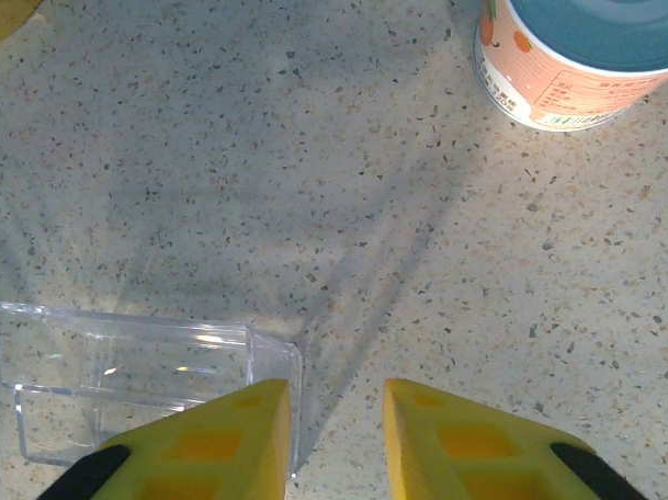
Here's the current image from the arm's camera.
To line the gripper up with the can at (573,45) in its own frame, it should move 7 cm to the right and 7 cm up.
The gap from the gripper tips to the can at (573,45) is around 12 cm.
